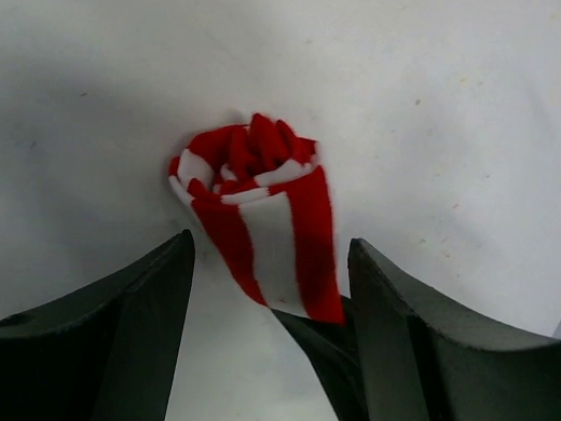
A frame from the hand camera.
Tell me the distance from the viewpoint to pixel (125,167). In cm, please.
14.6 cm
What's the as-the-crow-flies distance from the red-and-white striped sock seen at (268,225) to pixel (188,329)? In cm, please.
8.0 cm
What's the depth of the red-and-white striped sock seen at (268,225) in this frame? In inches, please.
5.5 in
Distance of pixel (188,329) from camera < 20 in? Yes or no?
Yes
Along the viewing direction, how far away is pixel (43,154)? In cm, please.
12.9 cm
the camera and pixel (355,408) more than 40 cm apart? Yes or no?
No
